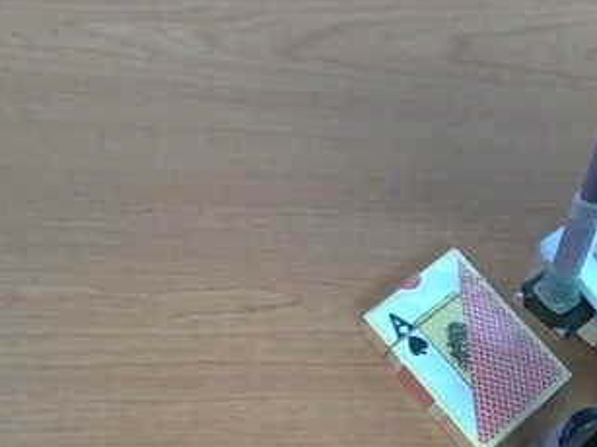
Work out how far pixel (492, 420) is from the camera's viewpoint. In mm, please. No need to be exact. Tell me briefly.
The z-distance from the camera to pixel (492, 420) is 361 millimeters.

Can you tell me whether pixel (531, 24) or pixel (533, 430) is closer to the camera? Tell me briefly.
Pixel (531, 24) and pixel (533, 430) differ in depth, and the closer of them is pixel (533, 430).

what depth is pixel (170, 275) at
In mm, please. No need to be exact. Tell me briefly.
Looking through the camera, pixel (170, 275) is about 414 millimeters away.

